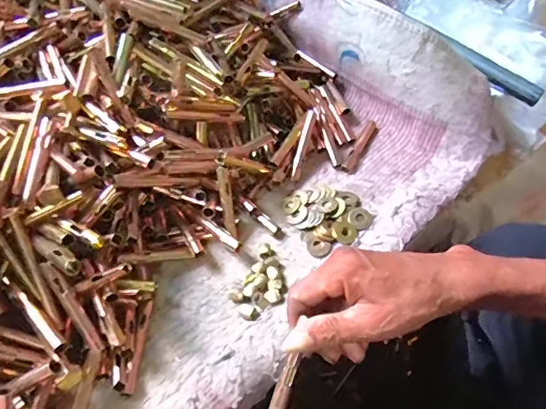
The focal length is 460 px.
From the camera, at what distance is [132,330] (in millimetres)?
410

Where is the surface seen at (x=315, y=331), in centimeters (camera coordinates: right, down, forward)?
(3.0, 9.0, 32.8)

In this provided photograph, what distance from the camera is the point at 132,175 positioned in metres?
0.452

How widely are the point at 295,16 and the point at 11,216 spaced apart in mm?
411

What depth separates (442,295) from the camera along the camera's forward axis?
0.321m

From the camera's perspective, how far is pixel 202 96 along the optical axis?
51.0 centimetres

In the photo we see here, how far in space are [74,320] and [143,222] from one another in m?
0.119

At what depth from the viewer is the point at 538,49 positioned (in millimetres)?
586

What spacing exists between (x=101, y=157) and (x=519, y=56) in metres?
0.543

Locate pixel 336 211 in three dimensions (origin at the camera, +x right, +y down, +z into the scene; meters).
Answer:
(0.067, 0.008, 0.487)

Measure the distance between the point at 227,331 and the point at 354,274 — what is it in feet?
0.498

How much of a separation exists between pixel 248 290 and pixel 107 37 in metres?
0.304

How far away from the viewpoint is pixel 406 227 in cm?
47.3

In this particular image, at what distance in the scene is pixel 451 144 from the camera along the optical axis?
0.526 meters

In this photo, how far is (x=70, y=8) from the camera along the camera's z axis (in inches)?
21.22

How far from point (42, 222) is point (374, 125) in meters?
0.380

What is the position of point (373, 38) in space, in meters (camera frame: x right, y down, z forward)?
(0.117, -0.192, 0.528)

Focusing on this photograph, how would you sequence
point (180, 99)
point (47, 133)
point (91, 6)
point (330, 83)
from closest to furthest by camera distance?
1. point (47, 133)
2. point (180, 99)
3. point (91, 6)
4. point (330, 83)

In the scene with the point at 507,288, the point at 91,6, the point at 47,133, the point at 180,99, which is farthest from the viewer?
the point at 91,6

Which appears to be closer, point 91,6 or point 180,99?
point 180,99

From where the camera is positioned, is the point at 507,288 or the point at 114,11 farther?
the point at 114,11

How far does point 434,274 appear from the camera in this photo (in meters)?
0.327

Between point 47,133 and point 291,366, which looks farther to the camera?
point 47,133
